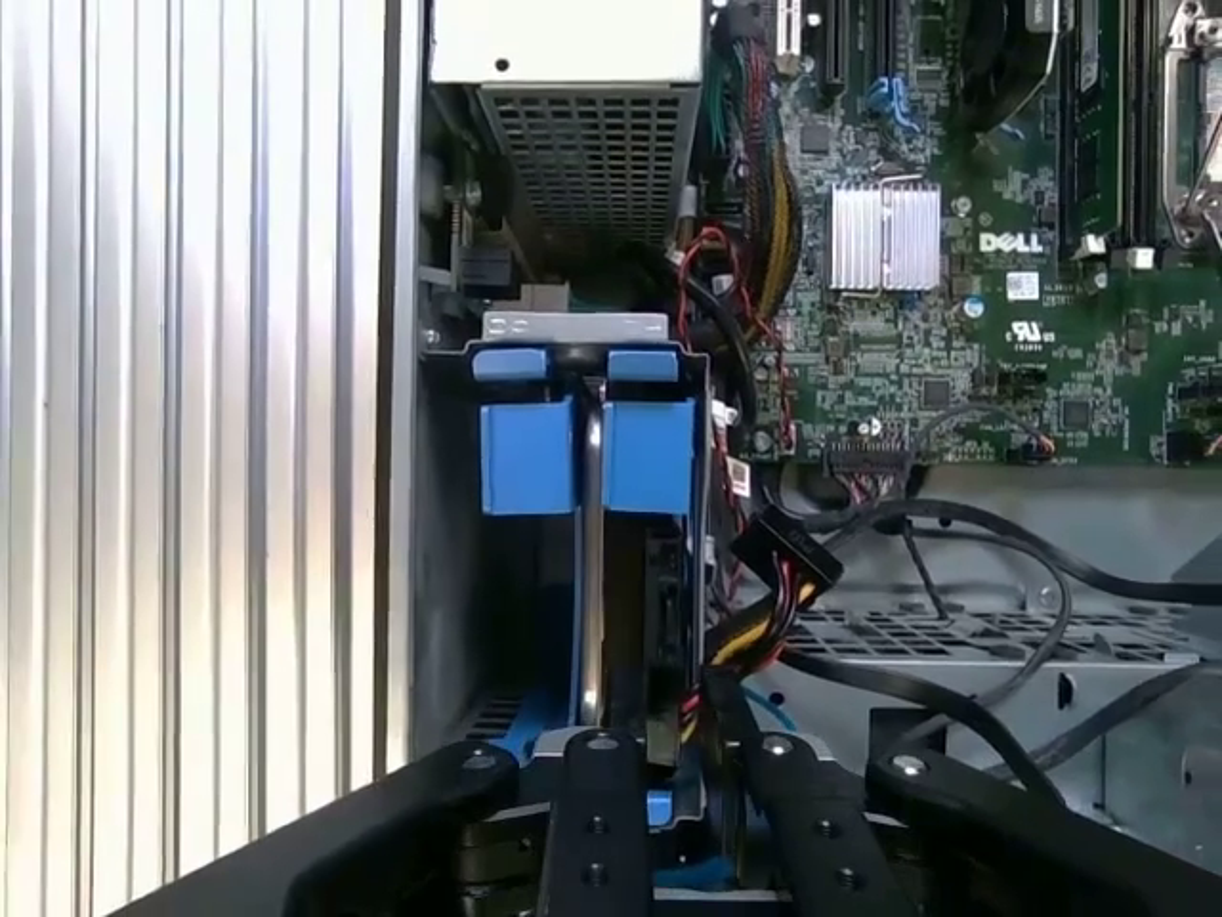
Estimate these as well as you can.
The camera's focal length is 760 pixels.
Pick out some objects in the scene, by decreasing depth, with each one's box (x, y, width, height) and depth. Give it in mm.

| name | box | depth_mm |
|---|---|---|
| corrugated metal panel | [0, 0, 384, 917] | 337 |
| black cable | [752, 462, 109, 71] | 318 |
| green motherboard | [750, 0, 472, 466] | 313 |
| black cable | [901, 401, 147, 86] | 310 |
| silver heat sink | [829, 181, 112, 111] | 309 |
| black cooling fan | [959, 0, 105, 134] | 258 |
| black cable | [684, 271, 76, 159] | 237 |
| black cable | [899, 529, 174, 216] | 234 |
| black cable | [985, 661, 237, 118] | 214 |
| black cable | [781, 650, 283, 154] | 209 |
| silver heat sink | [430, 0, 276, 245] | 181 |

